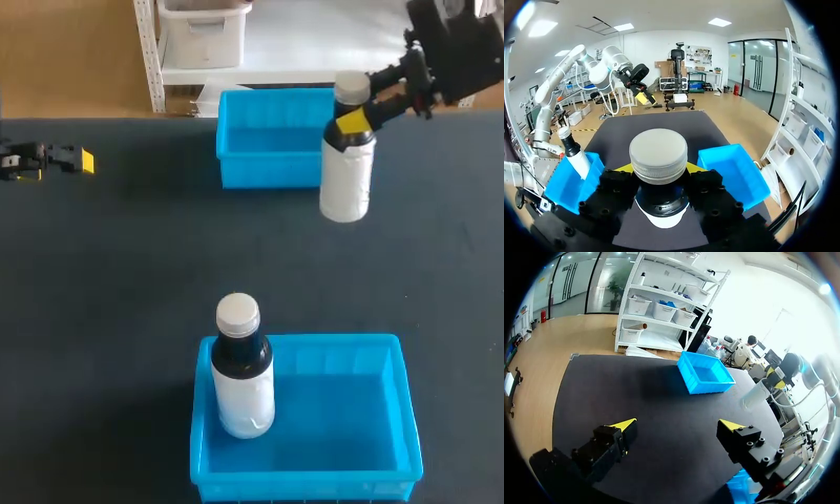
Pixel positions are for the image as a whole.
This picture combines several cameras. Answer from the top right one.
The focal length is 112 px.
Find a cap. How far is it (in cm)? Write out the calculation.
Location: (659, 152)
Opposite edges: (629, 156), (687, 156)
Apparent span = 687 − 629 = 58 px
True span ≈ 4.2 cm
Distance = focal length × true span / apparent span = 112 × 4.2 / 58 = 8.1 cm
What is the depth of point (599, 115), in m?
2.48
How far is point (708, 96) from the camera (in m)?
3.40
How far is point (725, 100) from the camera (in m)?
3.06
